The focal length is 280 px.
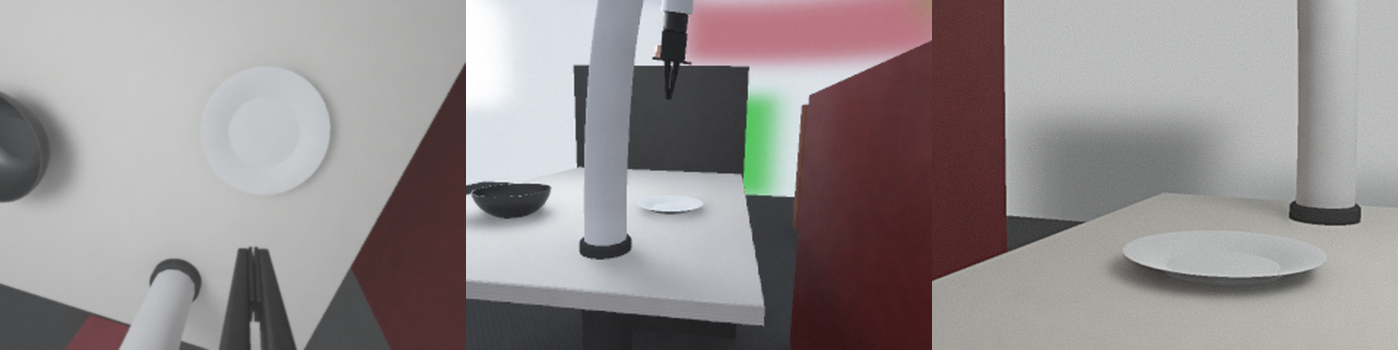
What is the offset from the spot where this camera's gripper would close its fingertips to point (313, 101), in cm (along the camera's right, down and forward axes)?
(9.8, -13.8, 23.8)

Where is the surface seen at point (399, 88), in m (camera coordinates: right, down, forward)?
(0.221, -0.114, 0.375)

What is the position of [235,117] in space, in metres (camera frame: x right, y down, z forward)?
(0.003, -0.081, 0.401)

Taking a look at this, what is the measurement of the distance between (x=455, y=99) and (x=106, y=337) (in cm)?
200.0

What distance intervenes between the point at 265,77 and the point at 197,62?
96 mm

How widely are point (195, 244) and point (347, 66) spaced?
0.355 metres

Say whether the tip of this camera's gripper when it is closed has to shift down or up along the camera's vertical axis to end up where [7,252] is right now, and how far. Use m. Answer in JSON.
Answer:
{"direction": "down", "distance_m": 0.102}

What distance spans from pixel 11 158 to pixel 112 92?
208 mm

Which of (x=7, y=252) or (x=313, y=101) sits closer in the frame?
(x=313, y=101)

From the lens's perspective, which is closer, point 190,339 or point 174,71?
point 174,71

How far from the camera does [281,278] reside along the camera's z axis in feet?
1.598

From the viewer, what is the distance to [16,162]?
1.484ft

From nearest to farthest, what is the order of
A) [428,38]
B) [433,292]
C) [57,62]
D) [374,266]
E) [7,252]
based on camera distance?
[428,38] < [57,62] < [7,252] < [433,292] < [374,266]

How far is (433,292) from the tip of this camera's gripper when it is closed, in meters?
0.728

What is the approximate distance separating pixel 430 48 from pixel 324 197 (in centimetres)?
23.7

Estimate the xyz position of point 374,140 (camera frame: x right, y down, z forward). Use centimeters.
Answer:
(20.1, -4.8, 39.9)

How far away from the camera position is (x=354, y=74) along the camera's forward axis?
37.4 centimetres

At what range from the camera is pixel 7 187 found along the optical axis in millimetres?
435

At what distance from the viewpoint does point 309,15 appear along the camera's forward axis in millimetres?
356

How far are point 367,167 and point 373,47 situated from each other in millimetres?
161

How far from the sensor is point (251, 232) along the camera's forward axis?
1.519 feet

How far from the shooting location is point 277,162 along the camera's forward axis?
1.368 feet

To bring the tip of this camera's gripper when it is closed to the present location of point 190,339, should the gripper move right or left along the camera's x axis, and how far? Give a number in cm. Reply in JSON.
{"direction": "left", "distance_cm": 9.4}

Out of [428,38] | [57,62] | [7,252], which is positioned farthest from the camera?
[7,252]

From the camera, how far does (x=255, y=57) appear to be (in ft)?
1.237

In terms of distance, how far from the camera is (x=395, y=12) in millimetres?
347
